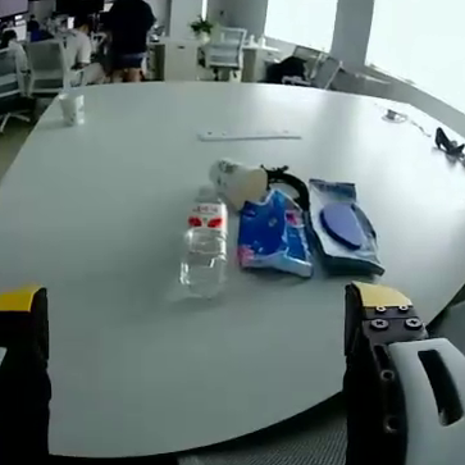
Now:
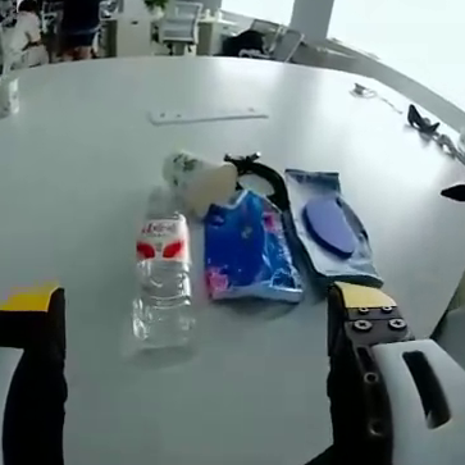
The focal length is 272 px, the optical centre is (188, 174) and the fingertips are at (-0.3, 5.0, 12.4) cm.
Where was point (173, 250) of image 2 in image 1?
[215, 223]
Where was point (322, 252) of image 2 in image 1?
[333, 243]
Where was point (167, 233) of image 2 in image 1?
[211, 212]
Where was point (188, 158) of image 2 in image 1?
[230, 164]
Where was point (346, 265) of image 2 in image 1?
[353, 255]
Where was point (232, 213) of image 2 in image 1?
[262, 208]
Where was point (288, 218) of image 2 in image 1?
[307, 216]
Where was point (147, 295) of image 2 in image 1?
[192, 258]
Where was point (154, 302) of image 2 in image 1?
[197, 263]
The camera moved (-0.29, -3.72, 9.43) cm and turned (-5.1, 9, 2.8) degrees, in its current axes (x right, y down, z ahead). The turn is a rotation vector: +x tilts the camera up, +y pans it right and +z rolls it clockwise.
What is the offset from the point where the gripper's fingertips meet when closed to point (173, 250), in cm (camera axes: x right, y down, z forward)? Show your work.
In image 1: (215, 223)
Lens distortion: small
With the camera's turn undone = (215, 223) rotated by (5.1, -9, -2.8) degrees = (174, 198)
Disparity in y = 198 - 250 = -52 px
Pixels from centre = 198 - 174 = 24 px
Depth = (focal length * move down - pixels from centre * move ahead) / disparity = (272 * (-3.72) - 24 * 9.43) / (-52) = (-1011.84 - 226.32) / (-52) = -1238.16 / (-52) = 23.8 cm
Right of the camera: about -1.4 cm
Down from the camera: about 6.8 cm
Offset = (right, down, depth) - fingertips = (-1.4, 6.8, 23.8) - (-0.3, 5.0, 12.4) = (-1.1, 1.8, 11.4) cm
Would the fingertips close on that exact spot? no
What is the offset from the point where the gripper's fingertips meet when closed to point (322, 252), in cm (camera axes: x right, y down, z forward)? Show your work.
In image 1: (333, 243)
Lens distortion: noticeable, but triangulation still works here
With the camera's turn undone = (333, 243) rotated by (5.1, -9, -2.8) degrees = (282, 208)
Disparity in y = 208 - 252 = -44 px
Pixels from centre = 208 - 174 = 34 px
Depth = (focal length * move down - pixels from centre * move ahead) / disparity = (272 * (-3.72) - 34 * 9.43) / (-44) = (-1011.84 - 320.62) / (-44) = -1332.46 / (-44) = 30.3 cm
Right of the camera: about 16.9 cm
Down from the camera: about 9.8 cm
Offset = (right, down, depth) - fingertips = (16.9, 9.8, 30.3) - (-0.3, 5.0, 12.4) = (17.2, 4.8, 17.9) cm
Would the fingertips close on that exact spot? no
